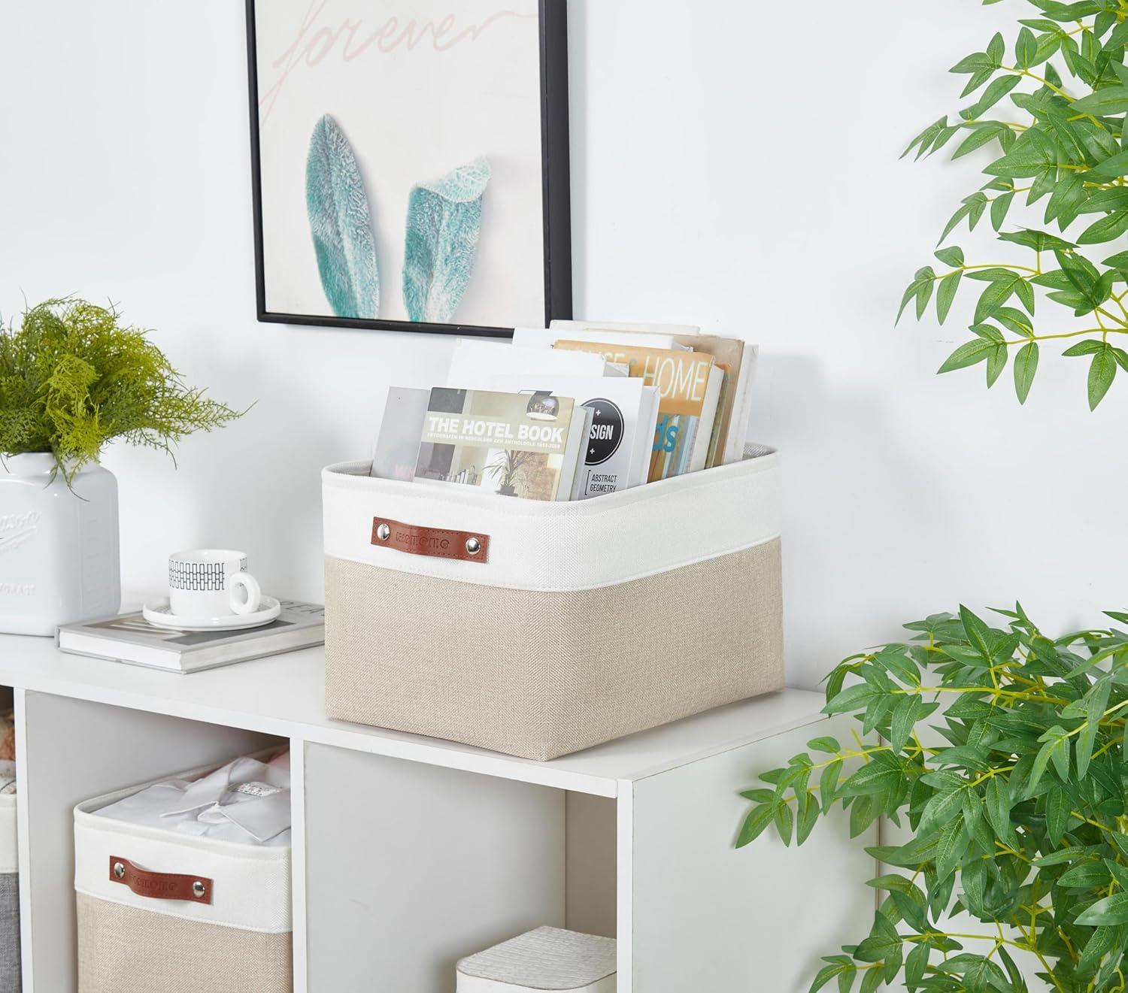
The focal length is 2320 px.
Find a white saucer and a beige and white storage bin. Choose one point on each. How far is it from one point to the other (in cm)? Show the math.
White saucer: pixel (225, 623), depth ≈ 244.9 cm
Beige and white storage bin: pixel (550, 605), depth ≈ 200.5 cm
Gap in the image plane ≈ 34.7 cm
Depth gap = 244.9 − 200.5 = 44.4 cm
Total distance = √(gap in the image plane² + depth gap²) = √(34.7² + 44.4²) = 56.4 cm
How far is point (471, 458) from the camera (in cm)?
207.7
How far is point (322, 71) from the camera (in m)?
2.548
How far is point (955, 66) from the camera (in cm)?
212.8
